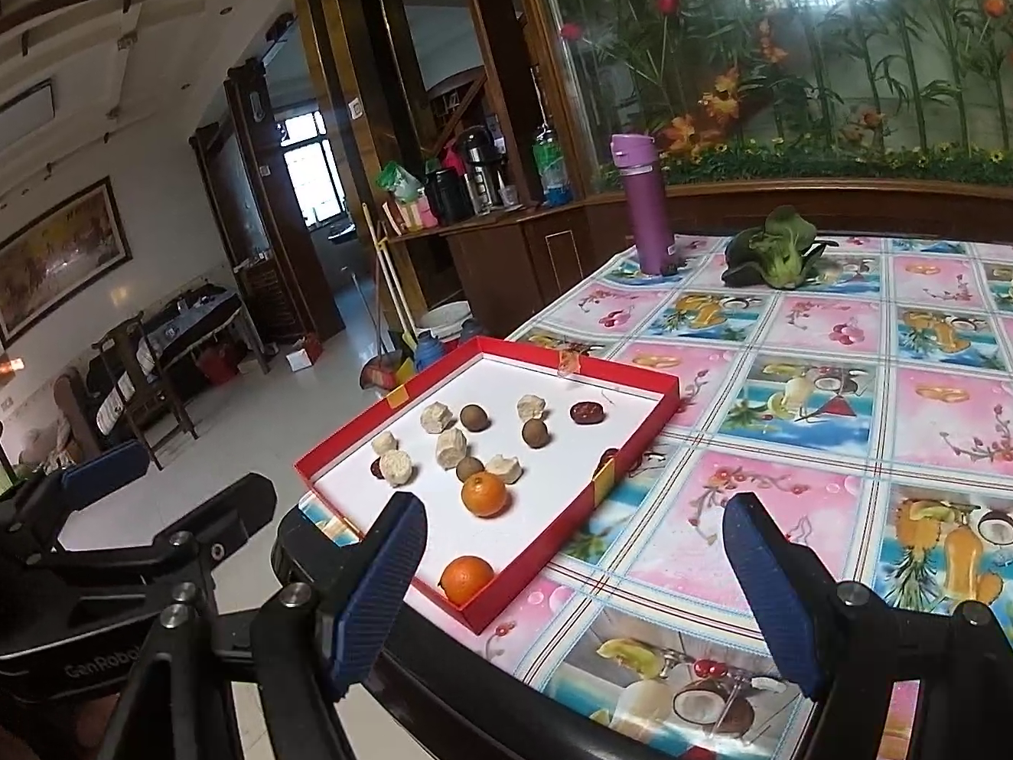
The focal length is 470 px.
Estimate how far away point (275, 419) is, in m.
2.381
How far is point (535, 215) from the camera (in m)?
1.620
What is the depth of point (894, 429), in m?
0.301
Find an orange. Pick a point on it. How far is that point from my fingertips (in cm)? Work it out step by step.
Where the fingertips would meet: pixel (578, 502), depth ≈ 12.9 cm
Orange: pixel (484, 494), depth ≈ 31.5 cm
Ahead = object depth − fingertip depth = 31.5 − 12.9 = 18.6 cm
Right of the fingertips ≈ -6.3 cm
Down from the fingertips ≈ 4.8 cm
Total distance = √(ahead² + right² + down²) = √(18.6² + (-6.3)² + 4.8²) = 20.2 cm
